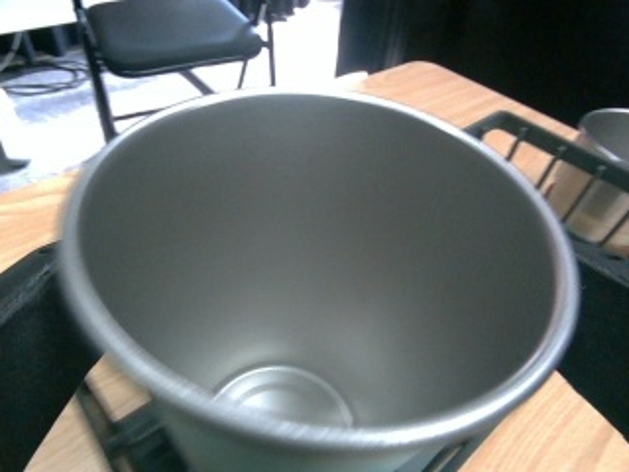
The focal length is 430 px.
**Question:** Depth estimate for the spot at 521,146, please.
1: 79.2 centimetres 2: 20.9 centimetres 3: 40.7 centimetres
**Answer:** 3

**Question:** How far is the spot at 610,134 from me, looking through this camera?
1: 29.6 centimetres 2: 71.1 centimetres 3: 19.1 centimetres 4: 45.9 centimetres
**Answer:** 1

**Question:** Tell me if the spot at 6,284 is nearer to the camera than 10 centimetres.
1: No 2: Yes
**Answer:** 2

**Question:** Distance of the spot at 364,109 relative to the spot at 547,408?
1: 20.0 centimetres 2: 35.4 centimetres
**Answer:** 1

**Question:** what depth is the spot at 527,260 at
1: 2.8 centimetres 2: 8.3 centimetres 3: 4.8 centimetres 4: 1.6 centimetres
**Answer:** 2

